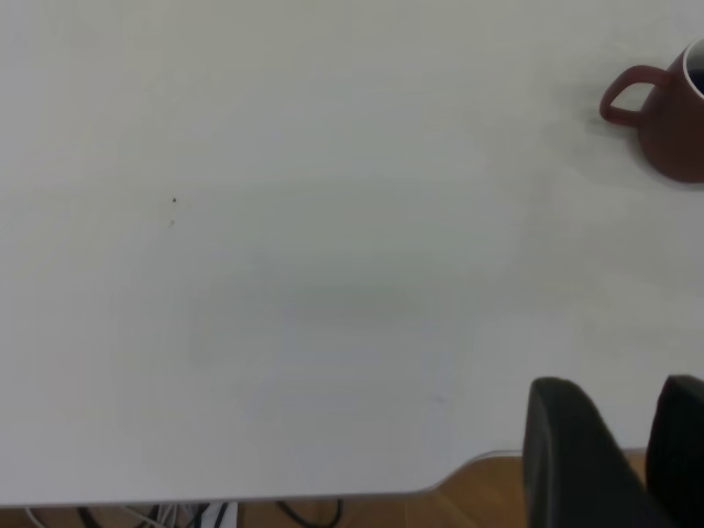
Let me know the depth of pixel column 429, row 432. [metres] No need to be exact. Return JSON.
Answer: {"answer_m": 0.46}
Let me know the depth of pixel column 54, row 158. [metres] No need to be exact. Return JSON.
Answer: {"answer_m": 0.55}
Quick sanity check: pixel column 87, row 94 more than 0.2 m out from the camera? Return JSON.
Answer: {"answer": true}
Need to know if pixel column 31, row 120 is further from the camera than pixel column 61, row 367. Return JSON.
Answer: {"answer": true}
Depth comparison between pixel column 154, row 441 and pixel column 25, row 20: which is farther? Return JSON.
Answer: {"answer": "pixel column 25, row 20"}
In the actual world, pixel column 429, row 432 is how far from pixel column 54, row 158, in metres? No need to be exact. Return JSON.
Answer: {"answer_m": 0.37}
